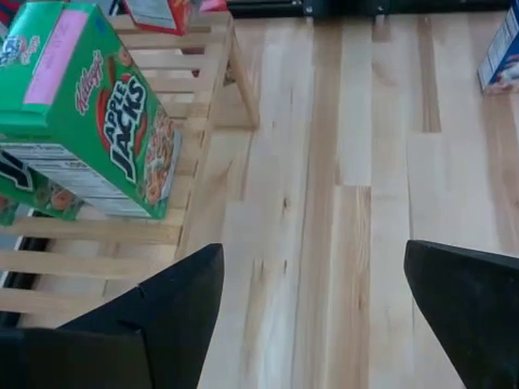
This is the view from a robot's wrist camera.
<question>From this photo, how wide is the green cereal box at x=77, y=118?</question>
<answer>8.2 cm.</answer>
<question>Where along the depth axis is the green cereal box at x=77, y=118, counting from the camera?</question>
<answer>16.8 cm.</answer>
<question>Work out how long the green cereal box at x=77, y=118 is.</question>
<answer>12.7 cm.</answer>
